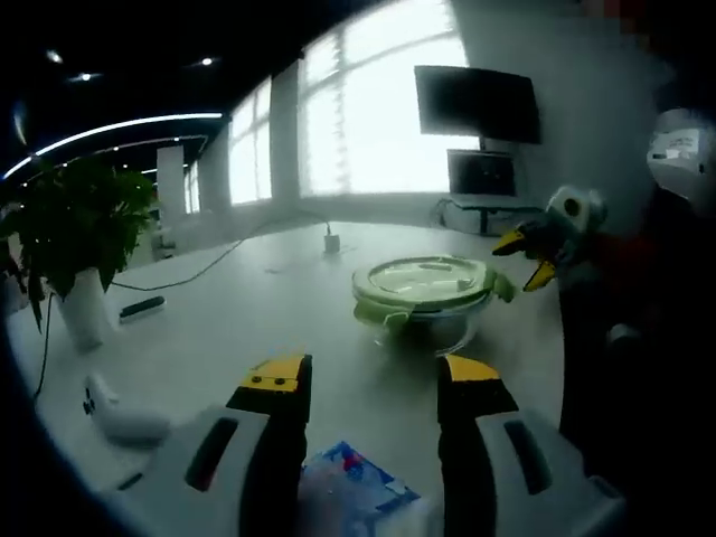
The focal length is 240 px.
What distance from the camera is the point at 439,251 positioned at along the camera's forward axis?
687 mm

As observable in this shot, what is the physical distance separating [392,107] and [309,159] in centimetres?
105.5

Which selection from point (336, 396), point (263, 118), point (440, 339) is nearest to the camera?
point (336, 396)

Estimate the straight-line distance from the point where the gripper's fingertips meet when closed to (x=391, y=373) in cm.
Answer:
12.0

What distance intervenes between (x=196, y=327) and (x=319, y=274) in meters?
0.302

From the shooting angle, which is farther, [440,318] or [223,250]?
[223,250]

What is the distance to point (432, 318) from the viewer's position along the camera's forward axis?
20.3 centimetres

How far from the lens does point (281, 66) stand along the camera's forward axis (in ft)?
7.534

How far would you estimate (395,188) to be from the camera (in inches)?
68.39

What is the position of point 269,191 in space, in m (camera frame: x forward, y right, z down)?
(2.814, -1.264, -0.884)

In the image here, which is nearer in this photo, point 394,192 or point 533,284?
point 533,284

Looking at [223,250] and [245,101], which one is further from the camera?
[245,101]

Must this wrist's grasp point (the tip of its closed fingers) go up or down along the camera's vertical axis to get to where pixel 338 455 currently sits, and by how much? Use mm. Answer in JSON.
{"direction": "down", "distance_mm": 48}

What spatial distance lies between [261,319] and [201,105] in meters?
4.752

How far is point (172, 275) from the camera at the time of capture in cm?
54.2

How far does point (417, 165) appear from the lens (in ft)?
5.178

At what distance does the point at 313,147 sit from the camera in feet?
7.145

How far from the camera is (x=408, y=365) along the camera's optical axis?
0.231 metres

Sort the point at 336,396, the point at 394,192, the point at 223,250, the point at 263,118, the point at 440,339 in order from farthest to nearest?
the point at 263,118 > the point at 394,192 > the point at 223,250 > the point at 440,339 > the point at 336,396

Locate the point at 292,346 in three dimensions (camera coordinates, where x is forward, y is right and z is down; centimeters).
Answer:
(26.8, -9.1, 10.7)

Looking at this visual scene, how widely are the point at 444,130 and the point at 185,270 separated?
1.202m

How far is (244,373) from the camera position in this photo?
0.212m

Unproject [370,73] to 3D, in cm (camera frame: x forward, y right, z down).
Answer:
(157.7, 4.1, -161.0)

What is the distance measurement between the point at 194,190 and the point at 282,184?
3986mm

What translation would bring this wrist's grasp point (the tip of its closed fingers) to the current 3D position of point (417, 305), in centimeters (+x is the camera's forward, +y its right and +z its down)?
(7.8, 4.8, -1.0)

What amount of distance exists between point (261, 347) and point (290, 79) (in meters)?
3.178

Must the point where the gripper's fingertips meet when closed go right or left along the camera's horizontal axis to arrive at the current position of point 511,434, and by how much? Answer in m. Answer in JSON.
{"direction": "right", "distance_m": 0.047}
